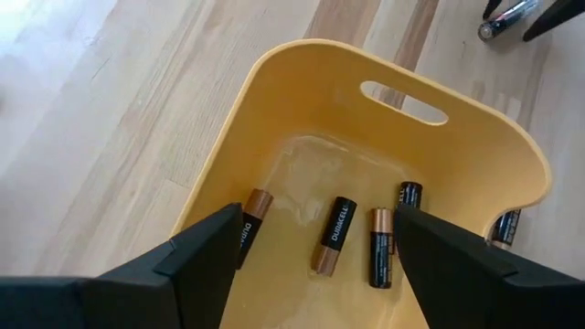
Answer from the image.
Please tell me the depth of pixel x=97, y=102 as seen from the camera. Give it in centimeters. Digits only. 19.7
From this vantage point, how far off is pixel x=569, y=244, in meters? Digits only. 0.209
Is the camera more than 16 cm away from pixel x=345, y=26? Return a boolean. true
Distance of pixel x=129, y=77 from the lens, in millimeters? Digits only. 202
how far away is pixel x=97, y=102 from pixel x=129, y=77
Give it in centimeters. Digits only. 2.7
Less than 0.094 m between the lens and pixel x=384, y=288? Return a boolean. false
